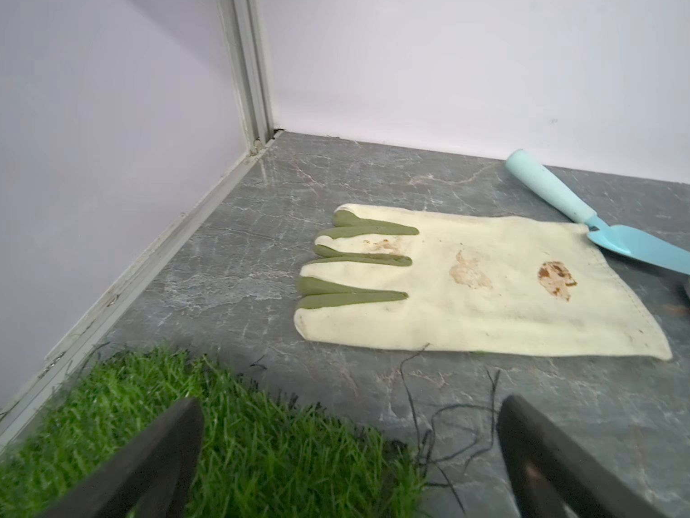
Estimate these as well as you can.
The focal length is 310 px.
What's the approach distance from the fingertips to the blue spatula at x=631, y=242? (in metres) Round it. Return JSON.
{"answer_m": 0.18}
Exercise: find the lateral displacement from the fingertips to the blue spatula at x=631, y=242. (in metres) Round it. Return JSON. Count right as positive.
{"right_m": 0.26}
